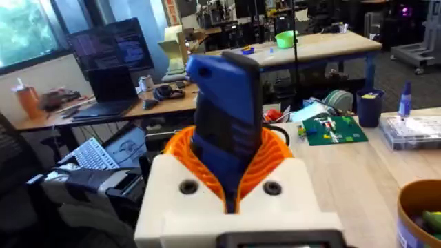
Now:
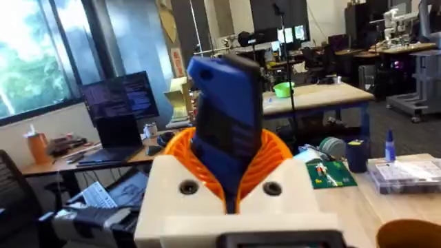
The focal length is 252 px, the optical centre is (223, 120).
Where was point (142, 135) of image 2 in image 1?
[137, 88]
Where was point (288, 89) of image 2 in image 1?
[291, 38]
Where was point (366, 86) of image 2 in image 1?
[371, 36]
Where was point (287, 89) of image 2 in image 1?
[290, 38]
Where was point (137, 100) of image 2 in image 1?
[130, 51]
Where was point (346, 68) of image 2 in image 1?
[352, 16]
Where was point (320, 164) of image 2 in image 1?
[328, 118]
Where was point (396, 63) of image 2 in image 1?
[405, 9]
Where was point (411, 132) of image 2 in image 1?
[414, 84]
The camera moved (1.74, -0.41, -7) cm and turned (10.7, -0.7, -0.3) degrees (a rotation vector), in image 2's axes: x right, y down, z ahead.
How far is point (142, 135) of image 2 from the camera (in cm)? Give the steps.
Same point in image 1: (137, 88)
Lens distortion: small
Corrected for the turn = (137, 88) rotated by (-10.7, 0.7, 0.3) degrees = (141, 135)
Shift in x = 141 - 142 = -1 px, too small to triangulate
Estimated depth ≈ 209.4 cm
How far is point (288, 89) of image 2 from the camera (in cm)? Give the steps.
Same point in image 1: (291, 38)
Lens distortion: small
Corrected for the turn = (291, 38) rotated by (-10.7, 0.7, 0.3) degrees = (292, 88)
Shift in x = 292 - 288 = 4 px, too small to triangulate
Estimated depth ≈ 254.9 cm
